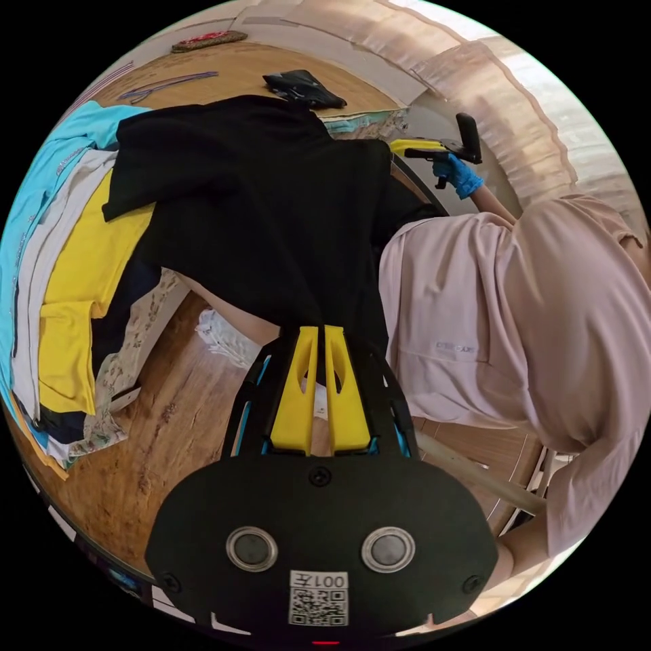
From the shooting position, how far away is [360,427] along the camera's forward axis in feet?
0.219

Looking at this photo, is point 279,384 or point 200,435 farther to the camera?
point 200,435

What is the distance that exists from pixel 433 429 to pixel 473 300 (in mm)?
1310

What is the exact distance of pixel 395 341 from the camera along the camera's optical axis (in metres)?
0.250

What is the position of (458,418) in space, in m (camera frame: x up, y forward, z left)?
(-0.133, 0.231, -0.199)

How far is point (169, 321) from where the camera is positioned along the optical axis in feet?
2.266

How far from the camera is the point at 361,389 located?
0.081 metres

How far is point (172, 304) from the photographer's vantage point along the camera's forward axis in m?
0.562

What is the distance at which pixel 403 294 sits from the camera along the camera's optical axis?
9.48 inches

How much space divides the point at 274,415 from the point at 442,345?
20.5cm

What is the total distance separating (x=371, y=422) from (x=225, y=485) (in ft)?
0.185

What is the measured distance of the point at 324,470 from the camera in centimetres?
4.9

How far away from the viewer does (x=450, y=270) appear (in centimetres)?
19.5

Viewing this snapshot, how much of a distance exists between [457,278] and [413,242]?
9.3 centimetres

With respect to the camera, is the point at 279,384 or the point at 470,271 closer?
the point at 279,384

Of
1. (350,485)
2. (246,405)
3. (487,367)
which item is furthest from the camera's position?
(487,367)

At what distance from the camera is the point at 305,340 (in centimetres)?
10.8

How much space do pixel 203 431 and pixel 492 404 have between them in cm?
104.5

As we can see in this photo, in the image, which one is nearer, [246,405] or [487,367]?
[246,405]

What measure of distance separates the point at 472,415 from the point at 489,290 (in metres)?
0.182

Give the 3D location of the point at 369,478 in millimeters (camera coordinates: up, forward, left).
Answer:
(-44, 46, -13)

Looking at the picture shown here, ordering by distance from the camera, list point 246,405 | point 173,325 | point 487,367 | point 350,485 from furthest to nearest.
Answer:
point 173,325 → point 487,367 → point 246,405 → point 350,485

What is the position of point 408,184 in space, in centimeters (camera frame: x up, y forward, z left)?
(142.4, 143.3, -79.1)
